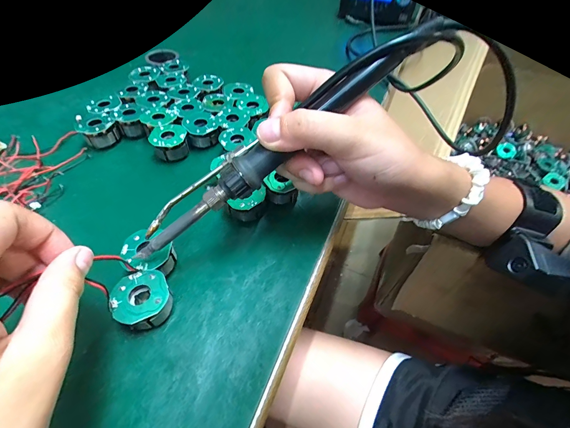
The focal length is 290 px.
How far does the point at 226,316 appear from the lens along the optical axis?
18.0 centimetres

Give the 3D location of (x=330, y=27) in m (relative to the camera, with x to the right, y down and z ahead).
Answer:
(0.078, -0.322, 0.496)

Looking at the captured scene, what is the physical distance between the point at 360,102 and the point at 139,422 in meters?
0.207

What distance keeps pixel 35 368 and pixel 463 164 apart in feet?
0.822

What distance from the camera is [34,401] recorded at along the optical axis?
0.087 metres

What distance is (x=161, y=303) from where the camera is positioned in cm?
16.3

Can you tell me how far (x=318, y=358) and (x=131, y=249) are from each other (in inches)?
10.63

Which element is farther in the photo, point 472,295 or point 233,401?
point 472,295

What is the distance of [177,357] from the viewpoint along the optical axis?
0.165m

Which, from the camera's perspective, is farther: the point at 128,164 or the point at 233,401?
the point at 128,164

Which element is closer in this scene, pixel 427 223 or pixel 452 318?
pixel 427 223

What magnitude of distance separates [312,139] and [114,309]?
14.2cm

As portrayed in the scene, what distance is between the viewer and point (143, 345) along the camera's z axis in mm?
169

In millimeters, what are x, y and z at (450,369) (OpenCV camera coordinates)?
(192, 180, 333)

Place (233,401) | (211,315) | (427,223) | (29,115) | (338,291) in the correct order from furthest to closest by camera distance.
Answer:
(338,291) → (29,115) → (427,223) → (211,315) → (233,401)

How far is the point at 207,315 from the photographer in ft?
0.592

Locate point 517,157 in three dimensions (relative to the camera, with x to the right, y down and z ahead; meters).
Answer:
(0.452, -0.110, 0.558)

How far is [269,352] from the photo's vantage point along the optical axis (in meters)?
0.167

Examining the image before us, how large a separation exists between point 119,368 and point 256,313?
3.21 inches

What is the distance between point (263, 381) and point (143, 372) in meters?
0.068

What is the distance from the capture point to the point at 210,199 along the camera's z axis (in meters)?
0.161

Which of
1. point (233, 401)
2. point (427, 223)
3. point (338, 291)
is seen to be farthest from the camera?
point (338, 291)

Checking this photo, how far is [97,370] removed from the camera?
0.526 ft
